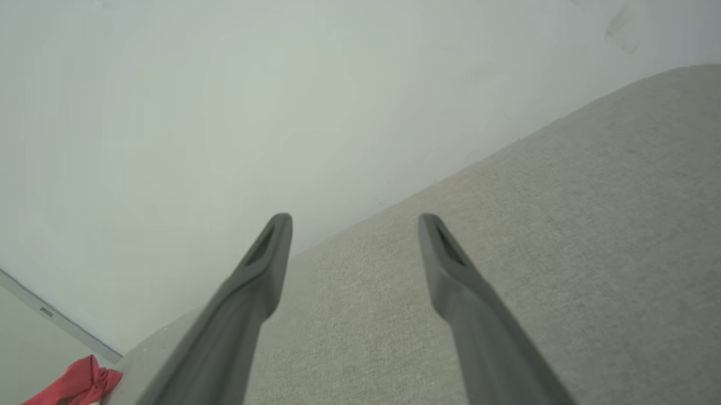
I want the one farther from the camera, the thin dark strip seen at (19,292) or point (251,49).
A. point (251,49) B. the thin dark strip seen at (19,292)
B
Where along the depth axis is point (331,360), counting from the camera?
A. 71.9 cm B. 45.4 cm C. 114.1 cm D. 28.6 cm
D
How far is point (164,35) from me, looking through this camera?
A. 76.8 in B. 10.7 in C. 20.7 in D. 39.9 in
C
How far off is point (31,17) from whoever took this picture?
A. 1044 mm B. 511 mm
B
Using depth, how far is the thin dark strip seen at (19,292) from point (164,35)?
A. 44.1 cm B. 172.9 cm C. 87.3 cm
C
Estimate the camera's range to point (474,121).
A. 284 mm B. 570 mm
B
